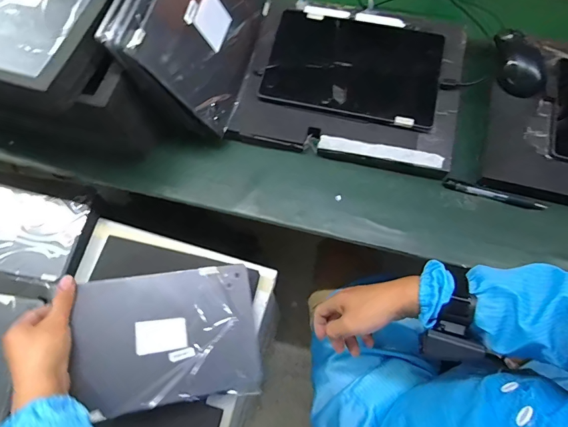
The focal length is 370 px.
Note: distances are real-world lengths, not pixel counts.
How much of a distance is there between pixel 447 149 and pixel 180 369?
0.466m

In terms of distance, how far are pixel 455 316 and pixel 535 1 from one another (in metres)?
0.569

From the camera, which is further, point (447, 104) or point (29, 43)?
point (447, 104)

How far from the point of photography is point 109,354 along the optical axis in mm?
475

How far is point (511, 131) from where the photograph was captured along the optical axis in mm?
519

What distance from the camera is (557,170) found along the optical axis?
49.6 cm

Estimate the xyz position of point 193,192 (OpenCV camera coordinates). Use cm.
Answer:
(-13.3, -3.1, 54.6)

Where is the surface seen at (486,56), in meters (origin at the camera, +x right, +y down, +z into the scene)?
(0.302, -0.234, 0.557)

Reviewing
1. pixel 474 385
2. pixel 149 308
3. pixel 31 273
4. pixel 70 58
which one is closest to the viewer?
pixel 70 58

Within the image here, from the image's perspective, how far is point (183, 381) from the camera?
49.1 cm

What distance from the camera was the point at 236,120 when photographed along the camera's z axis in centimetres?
56.3

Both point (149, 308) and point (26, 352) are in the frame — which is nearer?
point (26, 352)

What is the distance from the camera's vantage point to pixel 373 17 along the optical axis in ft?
1.892

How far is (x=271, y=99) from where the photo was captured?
0.544 meters

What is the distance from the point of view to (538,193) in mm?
491

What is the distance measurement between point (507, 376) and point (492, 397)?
0.057 meters

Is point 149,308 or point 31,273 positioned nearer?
point 149,308

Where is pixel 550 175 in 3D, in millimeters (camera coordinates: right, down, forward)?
(355, -51, 496)

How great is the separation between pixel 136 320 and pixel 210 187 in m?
0.207

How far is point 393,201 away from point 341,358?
27.0 cm

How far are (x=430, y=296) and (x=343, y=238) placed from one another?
0.132 meters

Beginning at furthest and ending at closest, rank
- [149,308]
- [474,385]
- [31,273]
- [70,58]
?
[31,273] > [149,308] > [474,385] > [70,58]

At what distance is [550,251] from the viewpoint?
47.8 centimetres
